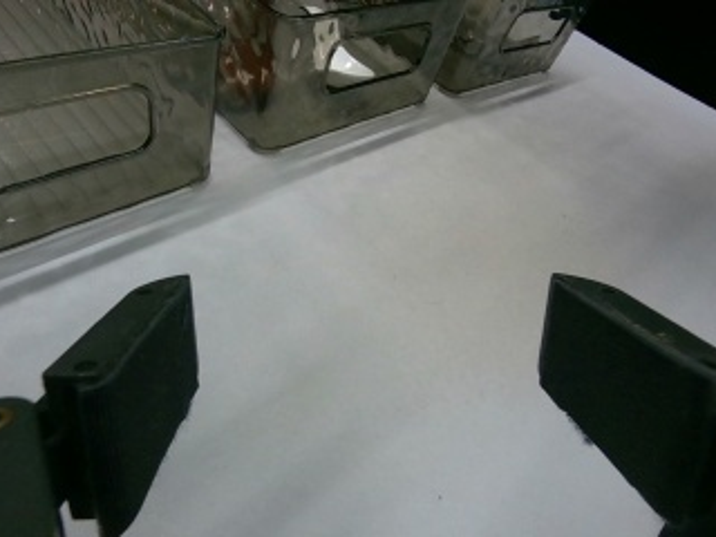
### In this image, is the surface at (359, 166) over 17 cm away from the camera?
Yes.

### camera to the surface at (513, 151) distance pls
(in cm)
34.4 cm.

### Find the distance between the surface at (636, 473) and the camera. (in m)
0.078 m.

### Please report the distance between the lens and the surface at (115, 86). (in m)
0.167 m.

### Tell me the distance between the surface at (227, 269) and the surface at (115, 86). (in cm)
8.3 cm.

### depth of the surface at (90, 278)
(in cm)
18.8 cm.

